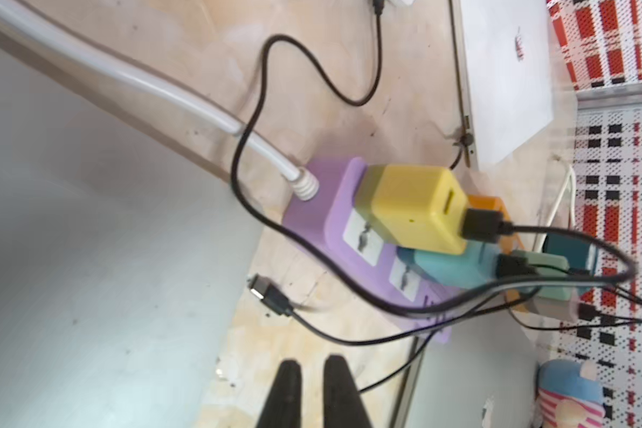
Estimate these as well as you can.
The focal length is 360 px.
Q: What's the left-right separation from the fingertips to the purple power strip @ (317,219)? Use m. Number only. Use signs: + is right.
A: 0.004
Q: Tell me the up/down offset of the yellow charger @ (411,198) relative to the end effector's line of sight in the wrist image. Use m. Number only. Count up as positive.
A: 0.004
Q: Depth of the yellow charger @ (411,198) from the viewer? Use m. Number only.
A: 0.165
